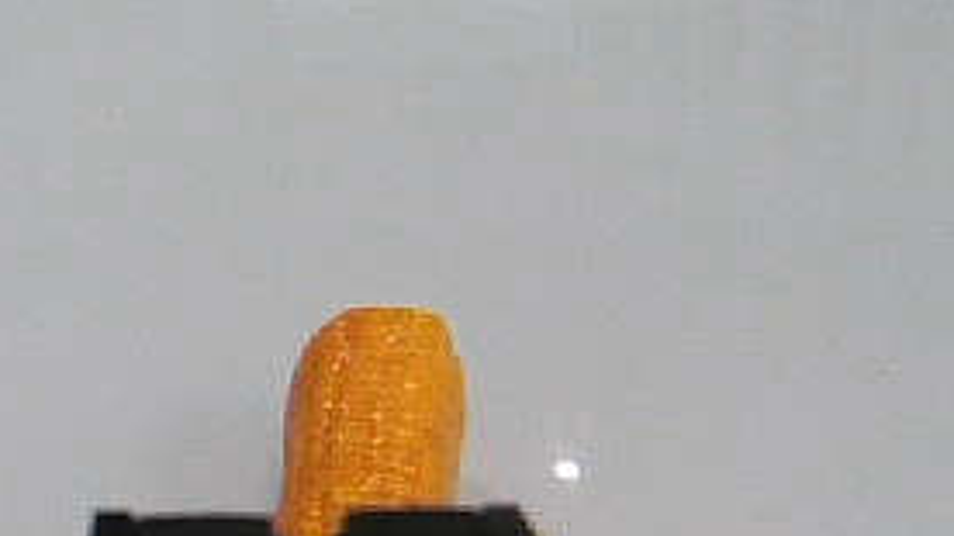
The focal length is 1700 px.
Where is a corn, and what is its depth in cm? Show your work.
Location: (375, 406)
Opposite edges: (285, 460), (457, 473)
Span in pixels = √((457 − 285)² + (473 − 460)²) = 172 px
True span ≈ 3.9 cm
Distance from the camera = focal length × true span ÷ span in pixels = 1700 × 3.9 ÷ 172 = 38.5 cm
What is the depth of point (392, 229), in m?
0.563
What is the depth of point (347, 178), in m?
0.599
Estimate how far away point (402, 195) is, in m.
0.586
